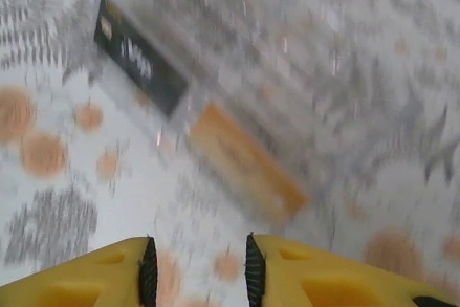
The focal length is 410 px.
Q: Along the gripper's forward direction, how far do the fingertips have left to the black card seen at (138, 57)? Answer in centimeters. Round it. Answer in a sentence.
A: The black card seen at (138, 57) lies ahead of the gripper tips, along the gripper axis, by 20 centimeters.
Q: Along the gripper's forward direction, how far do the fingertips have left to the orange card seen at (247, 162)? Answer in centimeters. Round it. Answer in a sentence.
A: The orange card seen at (247, 162) lies ahead of the gripper tips, along the gripper axis, by 15 centimeters.
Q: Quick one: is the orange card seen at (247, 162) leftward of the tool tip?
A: no
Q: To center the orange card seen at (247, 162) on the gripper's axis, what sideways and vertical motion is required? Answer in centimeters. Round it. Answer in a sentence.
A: Aligning the claw with the orange card seen at (247, 162) in the gripper frame takes 3 centimeters right and 8 centimeters down.
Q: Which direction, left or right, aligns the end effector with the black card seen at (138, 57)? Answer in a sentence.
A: With the gripper as reference, the black card seen at (138, 57) sits to the left.
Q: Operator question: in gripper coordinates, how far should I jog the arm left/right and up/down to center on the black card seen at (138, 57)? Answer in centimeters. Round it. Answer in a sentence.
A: The sideways and vertical offset from the gripper's axis to the black card seen at (138, 57) is 4 centimeters left and 2 centimeters down.
